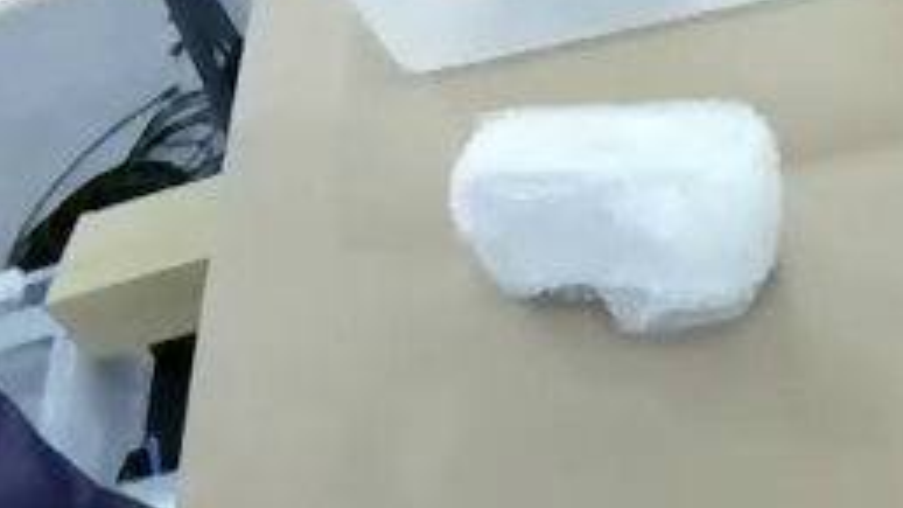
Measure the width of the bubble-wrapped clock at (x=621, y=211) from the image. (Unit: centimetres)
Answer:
10.4 centimetres
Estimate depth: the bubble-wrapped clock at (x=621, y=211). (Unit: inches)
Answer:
22.1 inches
